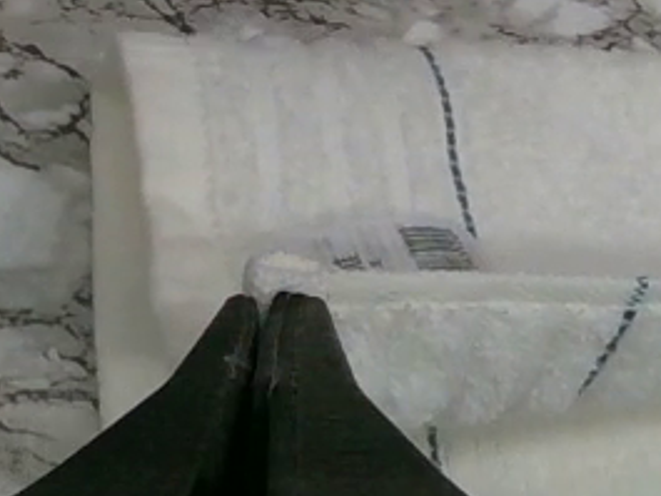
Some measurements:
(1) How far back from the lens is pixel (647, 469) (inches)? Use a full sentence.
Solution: In this image, the depth of pixel (647, 469) is roughly 9.9 in.
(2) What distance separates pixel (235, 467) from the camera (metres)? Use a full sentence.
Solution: The estimated depth of pixel (235, 467) from the camera is 0.088 m.
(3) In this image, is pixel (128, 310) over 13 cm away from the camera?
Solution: Yes.
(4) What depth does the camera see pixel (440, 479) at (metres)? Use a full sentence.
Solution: From where the picture was taken, pixel (440, 479) is about 0.086 m away.
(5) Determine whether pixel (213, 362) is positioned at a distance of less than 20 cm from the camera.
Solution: Yes.
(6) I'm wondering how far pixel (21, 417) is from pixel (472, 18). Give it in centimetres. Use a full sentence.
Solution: Going straight from pixel (472, 18) to pixel (21, 417) covers 14.5 cm.
